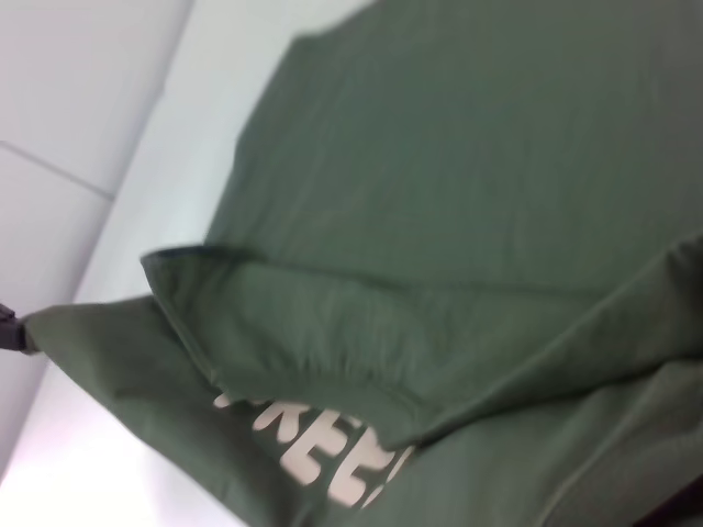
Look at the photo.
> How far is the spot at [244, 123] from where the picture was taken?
The depth is 65.9 centimetres.
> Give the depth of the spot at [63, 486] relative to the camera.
Close to 65.8 centimetres.
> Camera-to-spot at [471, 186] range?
37.7 centimetres or so.
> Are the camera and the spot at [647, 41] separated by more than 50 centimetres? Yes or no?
No.
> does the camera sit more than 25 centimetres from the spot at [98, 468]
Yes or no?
Yes.
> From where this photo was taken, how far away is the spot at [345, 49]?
Estimated at 55.2 centimetres.
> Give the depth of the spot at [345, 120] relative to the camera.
It's 51.0 centimetres away.
